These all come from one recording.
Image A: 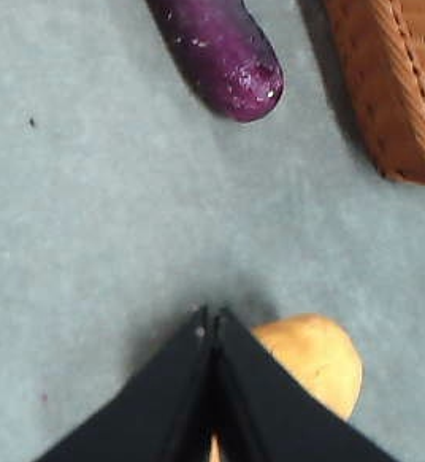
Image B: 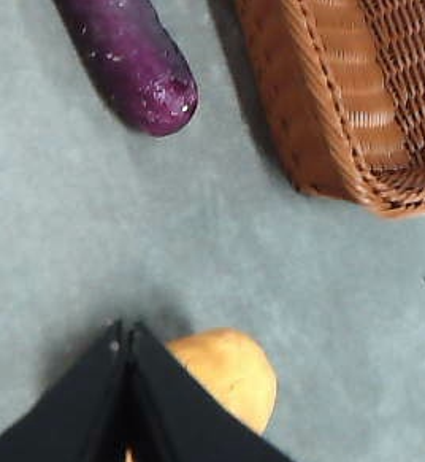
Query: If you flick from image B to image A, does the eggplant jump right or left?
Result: right
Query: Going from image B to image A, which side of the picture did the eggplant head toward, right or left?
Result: right
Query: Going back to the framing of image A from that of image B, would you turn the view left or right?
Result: left
